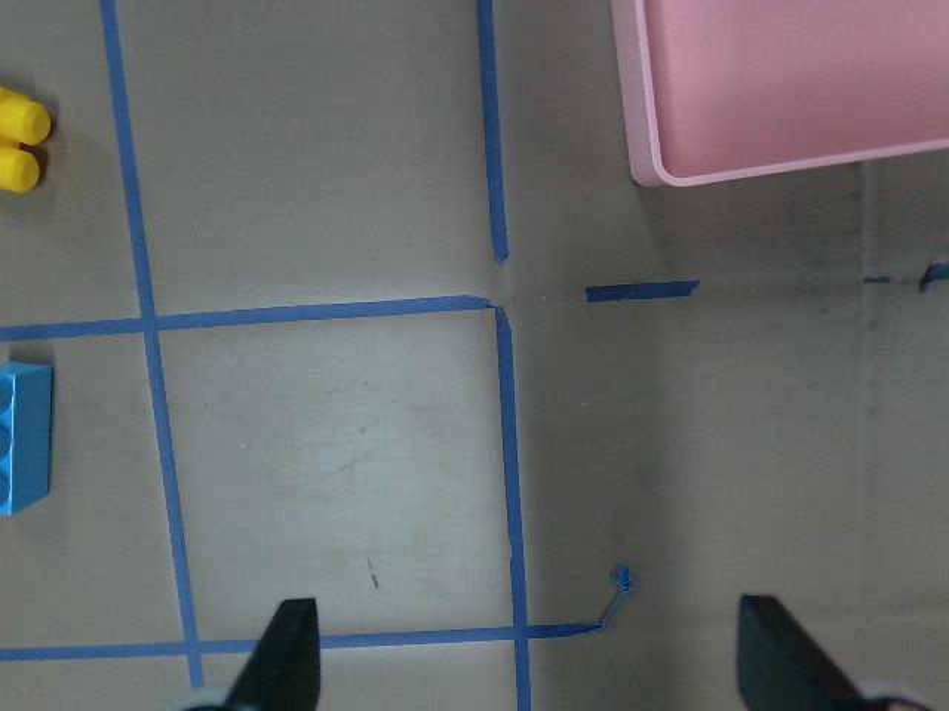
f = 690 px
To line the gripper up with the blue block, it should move 12.2 inches left and 0.3 inches up.
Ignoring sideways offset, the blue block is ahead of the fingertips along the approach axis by 11.3 inches.
